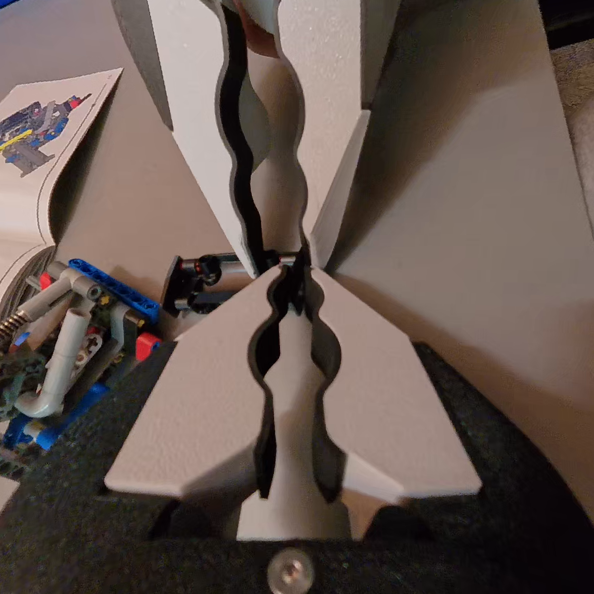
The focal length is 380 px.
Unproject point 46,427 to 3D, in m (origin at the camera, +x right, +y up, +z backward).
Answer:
(-0.102, -0.054, -0.153)

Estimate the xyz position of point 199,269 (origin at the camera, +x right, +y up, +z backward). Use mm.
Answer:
(-44, 12, -173)

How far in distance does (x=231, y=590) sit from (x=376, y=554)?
20 millimetres

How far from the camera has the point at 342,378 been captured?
85 mm

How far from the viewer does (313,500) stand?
134 millimetres

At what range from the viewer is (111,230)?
0.215 metres

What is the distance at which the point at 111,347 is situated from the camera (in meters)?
0.172

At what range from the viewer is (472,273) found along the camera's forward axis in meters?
0.143

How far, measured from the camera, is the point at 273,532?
5.31 inches

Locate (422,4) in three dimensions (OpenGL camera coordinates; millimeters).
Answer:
(62, 143, -194)

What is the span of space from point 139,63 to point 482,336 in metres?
0.152

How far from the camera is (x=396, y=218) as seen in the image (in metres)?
0.161

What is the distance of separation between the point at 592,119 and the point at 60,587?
22.6 centimetres

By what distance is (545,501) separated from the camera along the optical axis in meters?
0.062

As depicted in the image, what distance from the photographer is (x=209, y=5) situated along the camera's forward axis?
0.123m
